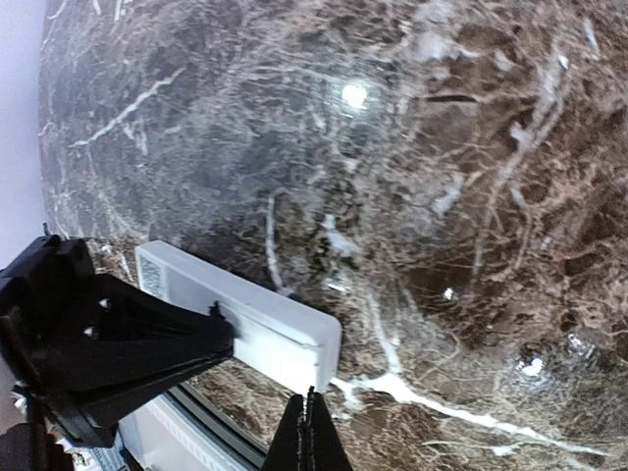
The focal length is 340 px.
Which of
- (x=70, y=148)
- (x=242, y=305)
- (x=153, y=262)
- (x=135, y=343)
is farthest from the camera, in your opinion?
(x=70, y=148)

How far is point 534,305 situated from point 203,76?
181 mm

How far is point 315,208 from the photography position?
13.6cm

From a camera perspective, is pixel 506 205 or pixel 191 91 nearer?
pixel 506 205

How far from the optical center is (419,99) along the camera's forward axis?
10.0cm

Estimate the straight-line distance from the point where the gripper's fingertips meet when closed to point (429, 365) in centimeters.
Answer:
5.5

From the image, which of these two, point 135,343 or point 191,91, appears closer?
point 135,343

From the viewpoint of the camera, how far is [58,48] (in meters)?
0.334

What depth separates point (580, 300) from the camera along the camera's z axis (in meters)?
0.080

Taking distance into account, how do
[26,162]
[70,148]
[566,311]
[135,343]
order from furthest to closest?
[26,162]
[70,148]
[135,343]
[566,311]

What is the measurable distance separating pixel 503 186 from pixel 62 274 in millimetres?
187

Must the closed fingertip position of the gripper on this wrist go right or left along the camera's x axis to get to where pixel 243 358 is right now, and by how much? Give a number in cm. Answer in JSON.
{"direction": "left", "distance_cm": 3.0}

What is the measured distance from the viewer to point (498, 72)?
8.2 centimetres

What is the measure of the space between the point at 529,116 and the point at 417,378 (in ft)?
0.345

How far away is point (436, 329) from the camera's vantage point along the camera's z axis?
115 millimetres

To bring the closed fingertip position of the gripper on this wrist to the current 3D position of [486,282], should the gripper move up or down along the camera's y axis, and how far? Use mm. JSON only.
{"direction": "up", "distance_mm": 37}

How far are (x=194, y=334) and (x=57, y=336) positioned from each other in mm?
62

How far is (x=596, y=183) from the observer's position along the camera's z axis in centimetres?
7.2

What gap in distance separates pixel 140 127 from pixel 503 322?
239 mm

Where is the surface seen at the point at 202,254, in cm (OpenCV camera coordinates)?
(-6.0, 1.1, 19.2)

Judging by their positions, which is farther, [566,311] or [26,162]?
[26,162]

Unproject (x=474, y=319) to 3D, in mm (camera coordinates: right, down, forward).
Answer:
(59, 29, 105)

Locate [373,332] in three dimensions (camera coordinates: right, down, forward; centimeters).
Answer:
(2.8, 3.9, 13.2)

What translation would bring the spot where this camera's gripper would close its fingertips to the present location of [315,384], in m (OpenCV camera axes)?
(0.004, 0.009, 0.037)

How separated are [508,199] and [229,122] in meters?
0.127

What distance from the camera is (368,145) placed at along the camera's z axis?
11.5cm

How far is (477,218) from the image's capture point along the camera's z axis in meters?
0.098
